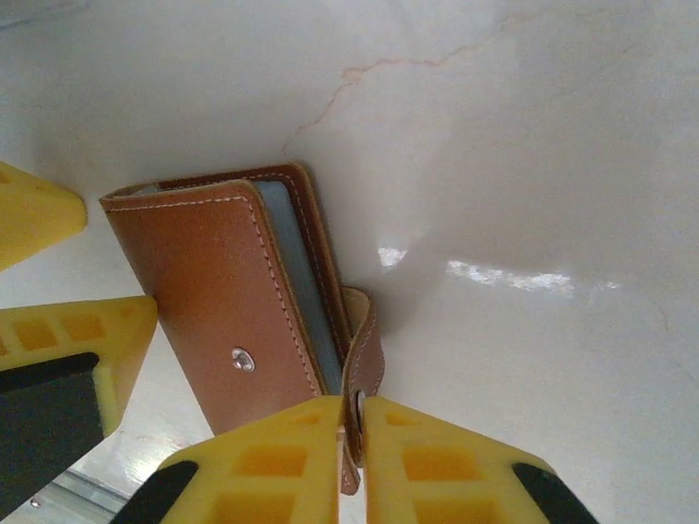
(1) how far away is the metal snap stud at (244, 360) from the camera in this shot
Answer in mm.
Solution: That's 128 millimeters.
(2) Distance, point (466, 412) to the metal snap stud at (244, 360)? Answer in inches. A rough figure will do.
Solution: My estimate is 3 inches.
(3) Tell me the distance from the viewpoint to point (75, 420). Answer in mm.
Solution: It's 112 millimeters away.
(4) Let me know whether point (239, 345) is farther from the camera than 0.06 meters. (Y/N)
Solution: Y.
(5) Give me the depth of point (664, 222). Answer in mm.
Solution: Roughly 92 millimeters.
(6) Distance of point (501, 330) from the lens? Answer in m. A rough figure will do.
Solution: Looks like 0.12 meters.
